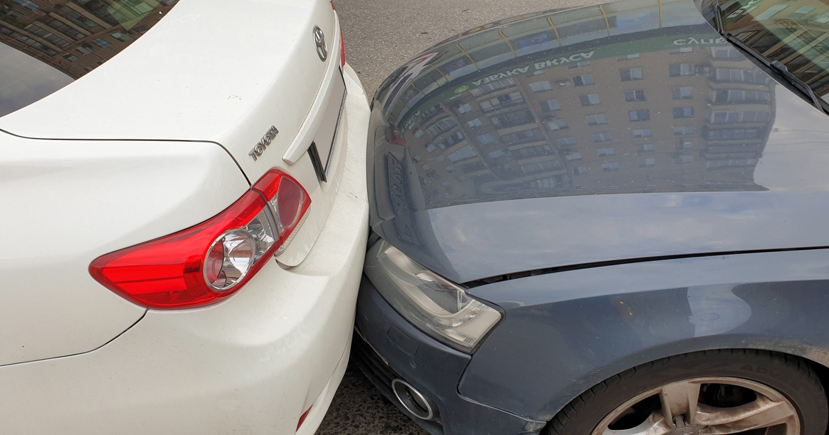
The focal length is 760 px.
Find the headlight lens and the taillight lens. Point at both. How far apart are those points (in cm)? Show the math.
Headlight lens: at (428, 298), depth ≈ 197.8 cm
Taillight lens: at (208, 250), depth ≈ 163.9 cm
Difference in the image plane ≈ 49.7 cm
Depth difference = 197.8 - 163.9 = 33.9 cm
Straight-line distance = √(difference in the image plane² + depth difference²) = √(49.7² + 33.9²) = 60.2 cm
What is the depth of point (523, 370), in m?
1.864
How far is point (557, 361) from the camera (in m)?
1.836
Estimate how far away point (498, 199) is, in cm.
198.0
